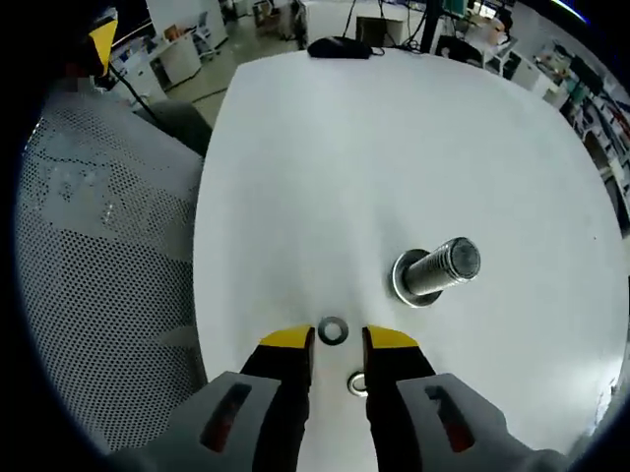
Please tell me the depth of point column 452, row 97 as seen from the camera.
21.8 cm
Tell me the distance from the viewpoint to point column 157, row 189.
14.3 cm
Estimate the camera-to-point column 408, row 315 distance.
12.5 cm
